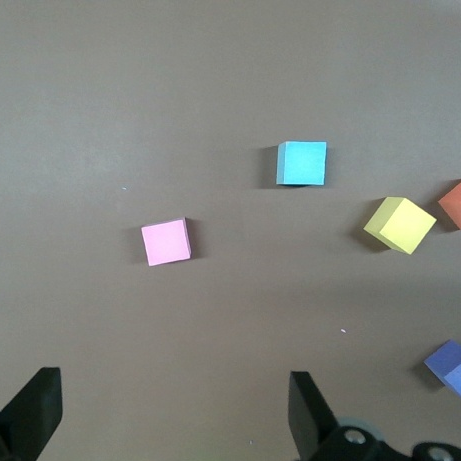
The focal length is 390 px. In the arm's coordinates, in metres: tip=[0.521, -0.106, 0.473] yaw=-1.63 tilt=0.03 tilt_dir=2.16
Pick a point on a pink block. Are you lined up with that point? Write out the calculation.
Pink block: at (167, 242)
Where the gripper would land: (200, 251)
Error right in the picture ≈ -0.048 m
Error up in the picture ≈ 0.022 m
Picture right, in the arm's axes = (cos(yaw), sin(yaw)) = (cos(-1.63), sin(-1.63)) = (-0.059, -0.998)
Picture up, in the arm's axes = (-sin(yaw), cos(yaw)) = (0.998, -0.059)
Move = error right × picture right + error up × picture up = -0.048 × (-0.059, -0.998) + 0.022 × (0.998, -0.059) = (0.025, 0.047) m
Goal = tip + move = (0.521, -0.106) + (0.025, 0.047) = (0.546, -0.059) m
Distance to move = √(0.025² + 0.047²) = 0.053 m
Lined up (within 0.02 m)? 0.053 ≥ 0.02, so no
